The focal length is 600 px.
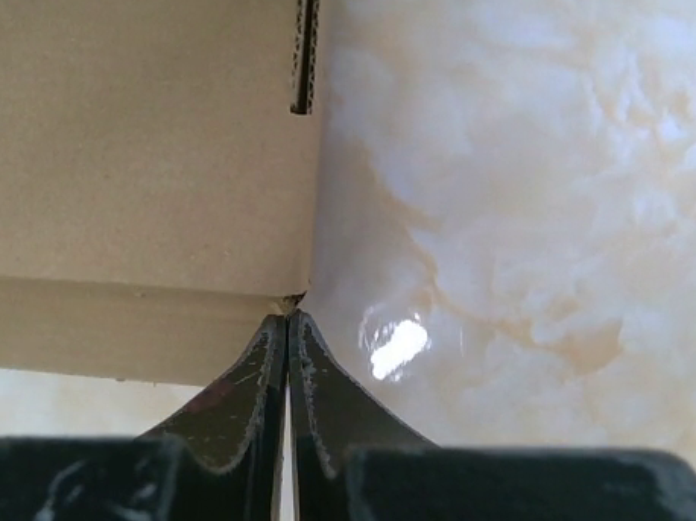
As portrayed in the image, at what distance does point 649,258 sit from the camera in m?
0.183

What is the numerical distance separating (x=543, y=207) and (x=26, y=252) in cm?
14.1

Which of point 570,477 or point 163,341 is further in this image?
point 163,341

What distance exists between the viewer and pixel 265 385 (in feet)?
0.321

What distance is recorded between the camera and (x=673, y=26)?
0.573 ft

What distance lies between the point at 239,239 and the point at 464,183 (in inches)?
2.91

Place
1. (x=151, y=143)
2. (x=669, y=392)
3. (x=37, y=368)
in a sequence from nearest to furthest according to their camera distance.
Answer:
(x=151, y=143), (x=37, y=368), (x=669, y=392)

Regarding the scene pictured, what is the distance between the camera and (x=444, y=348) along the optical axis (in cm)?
18.1

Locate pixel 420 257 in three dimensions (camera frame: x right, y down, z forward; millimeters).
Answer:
(21, -1, 177)

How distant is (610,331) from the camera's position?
0.184 meters

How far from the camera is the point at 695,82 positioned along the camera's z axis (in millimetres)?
177

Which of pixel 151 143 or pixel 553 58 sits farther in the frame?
pixel 553 58

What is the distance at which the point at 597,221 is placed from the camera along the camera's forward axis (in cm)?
18.0

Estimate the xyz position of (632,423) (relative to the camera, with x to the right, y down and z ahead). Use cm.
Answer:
(8.7, 5.0, 18.9)

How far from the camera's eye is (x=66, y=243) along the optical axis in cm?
13.4

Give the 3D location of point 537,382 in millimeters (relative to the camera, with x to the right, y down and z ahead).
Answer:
(57, 37, 185)

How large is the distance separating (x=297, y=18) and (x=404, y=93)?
0.048 metres

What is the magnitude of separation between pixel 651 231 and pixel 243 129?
0.410ft

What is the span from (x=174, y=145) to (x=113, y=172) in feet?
0.051

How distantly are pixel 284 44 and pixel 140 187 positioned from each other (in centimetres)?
4.6

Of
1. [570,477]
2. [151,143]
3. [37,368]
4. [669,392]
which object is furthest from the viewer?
[669,392]

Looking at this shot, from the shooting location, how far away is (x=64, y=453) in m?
0.033
